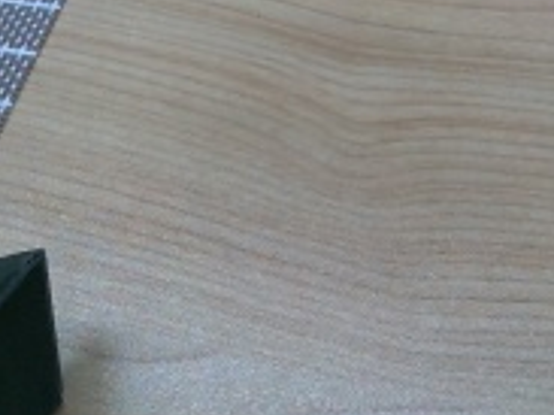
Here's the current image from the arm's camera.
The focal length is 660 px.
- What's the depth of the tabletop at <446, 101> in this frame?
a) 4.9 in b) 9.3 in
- a
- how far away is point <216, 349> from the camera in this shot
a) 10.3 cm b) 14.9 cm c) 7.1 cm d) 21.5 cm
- a
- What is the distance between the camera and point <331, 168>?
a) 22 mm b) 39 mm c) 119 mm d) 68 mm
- c
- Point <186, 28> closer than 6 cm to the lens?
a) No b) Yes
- a
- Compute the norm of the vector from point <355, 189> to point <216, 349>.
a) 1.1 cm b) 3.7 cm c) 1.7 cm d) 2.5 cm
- b
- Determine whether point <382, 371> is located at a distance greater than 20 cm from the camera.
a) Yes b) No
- b
